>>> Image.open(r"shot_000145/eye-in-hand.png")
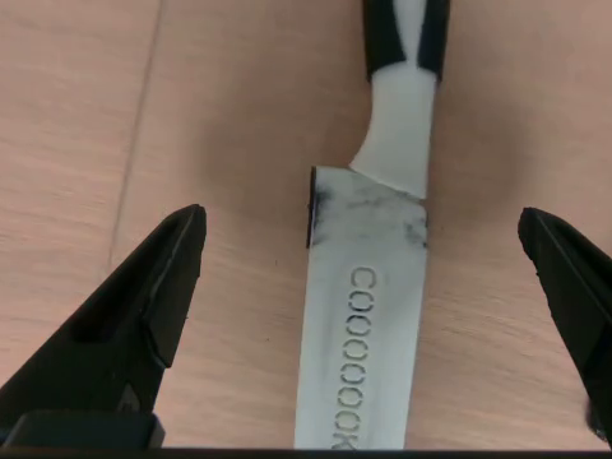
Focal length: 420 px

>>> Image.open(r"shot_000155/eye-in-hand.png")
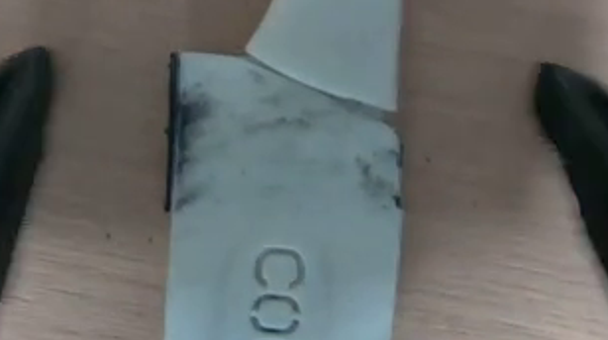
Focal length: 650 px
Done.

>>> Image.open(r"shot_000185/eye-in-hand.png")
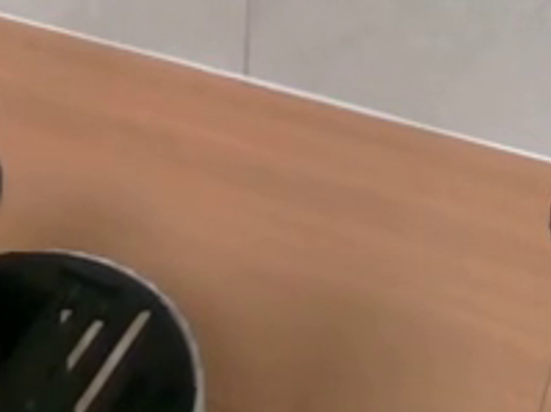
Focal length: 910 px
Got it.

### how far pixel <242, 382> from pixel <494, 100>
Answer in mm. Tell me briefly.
Looks like 321mm.

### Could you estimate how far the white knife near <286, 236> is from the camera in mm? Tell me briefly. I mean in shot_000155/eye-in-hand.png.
Somewhere near 132mm.

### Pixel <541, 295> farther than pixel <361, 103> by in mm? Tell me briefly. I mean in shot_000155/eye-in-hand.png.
Estimated 23mm.

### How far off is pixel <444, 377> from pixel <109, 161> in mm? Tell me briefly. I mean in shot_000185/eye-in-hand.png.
Looks like 335mm.

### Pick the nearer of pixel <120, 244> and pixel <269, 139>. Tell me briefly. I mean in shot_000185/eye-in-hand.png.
Pixel <120, 244>, it seems.

